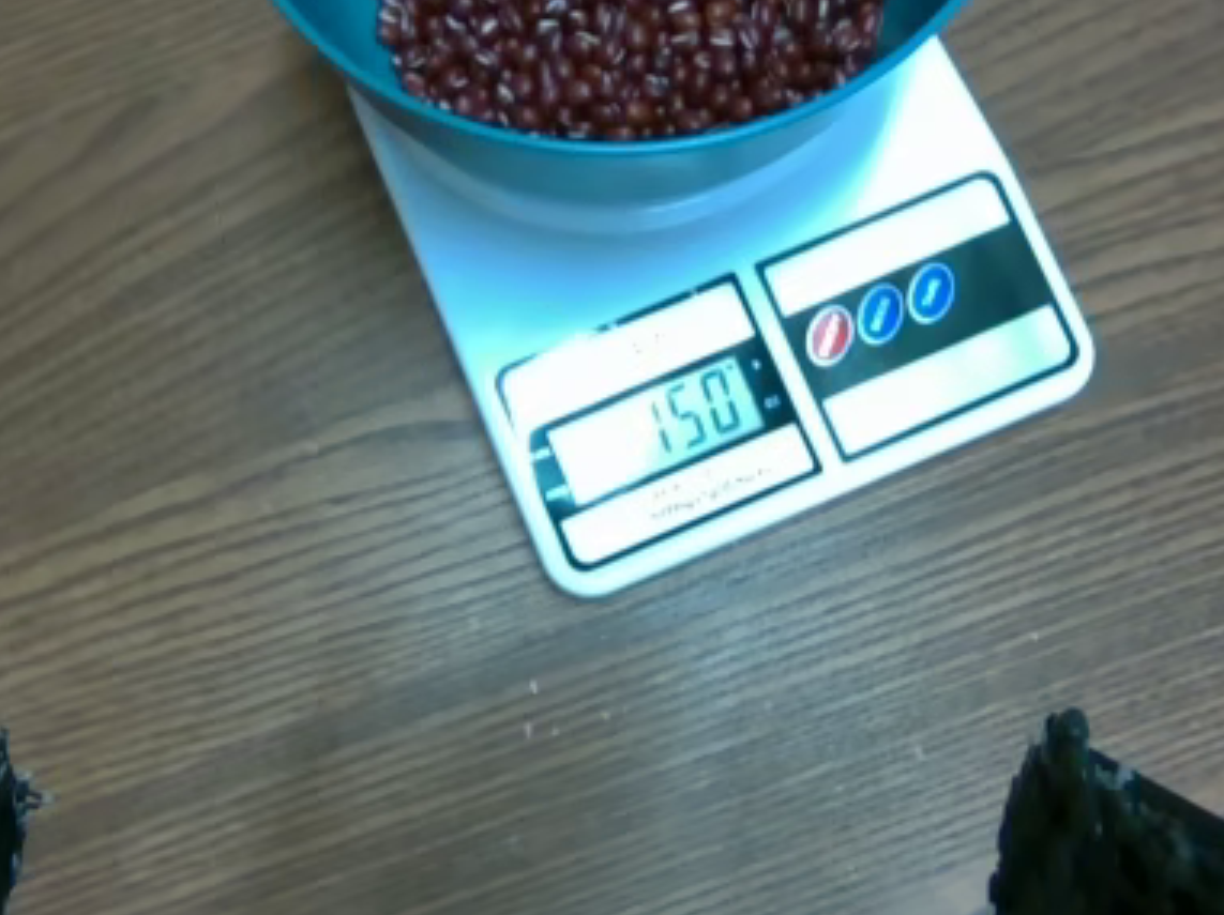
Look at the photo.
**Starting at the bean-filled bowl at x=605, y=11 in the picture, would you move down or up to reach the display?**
Down

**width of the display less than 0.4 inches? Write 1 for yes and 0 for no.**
0

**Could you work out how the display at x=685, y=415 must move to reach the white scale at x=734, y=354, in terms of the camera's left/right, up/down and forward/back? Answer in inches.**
Right 0.5 inches / up 0.6 inches / forward 0.0 inches

